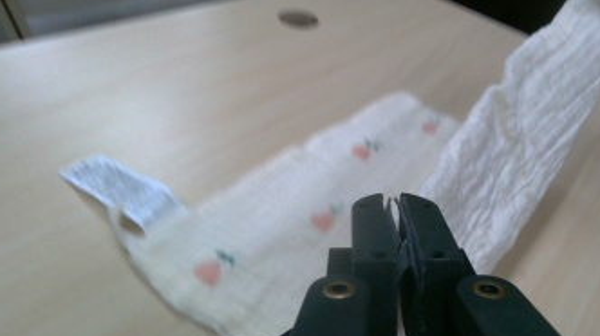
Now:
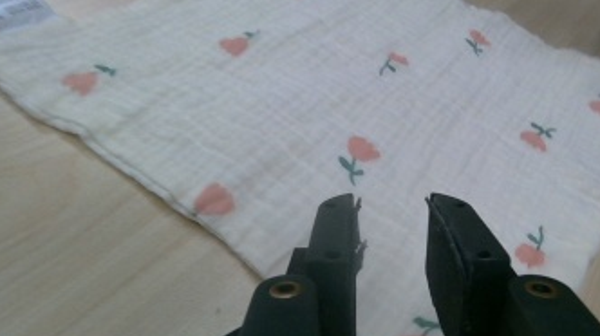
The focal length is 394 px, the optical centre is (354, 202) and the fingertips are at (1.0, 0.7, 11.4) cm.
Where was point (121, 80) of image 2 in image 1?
[240, 269]
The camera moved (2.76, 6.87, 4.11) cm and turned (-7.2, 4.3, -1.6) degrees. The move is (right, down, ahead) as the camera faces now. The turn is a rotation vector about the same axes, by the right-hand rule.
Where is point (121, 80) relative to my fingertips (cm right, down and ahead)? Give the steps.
Same point in image 1: (240, 269)
Lens distortion: small
With the camera's turn undone = (240, 269) rotated by (7.2, -4.3, 1.6) degrees = (208, 216)
Shift in y = 216 - 80 = 136 px
Pixels from centre = 216 - 202 = 14 px
Depth = (focal length * move down - pixels from centre * move ahead) / shift = (394 * 6.87 - 14 * 4.11) / 136 = (2706.78 - 57.54) / 136 = 2649.24 / 136 = 19.5 cm
Right of the camera = (x - centre x) * depth / focal length = (121 - 354) * 19.5 / 394 = -11.5 cm
Down from the camera = (y - centre y) * depth / focal length = (80 - 202) * 19.5 / 394 = -6.0 cm
From the fingertips = (right, down, depth) - fingertips = (-11.5, -6.0, 19.5) - (1.0, 0.7, 11.4) = (-12.5, -6.7, 8.1) cm
Would closing now pinch that exact spot? no
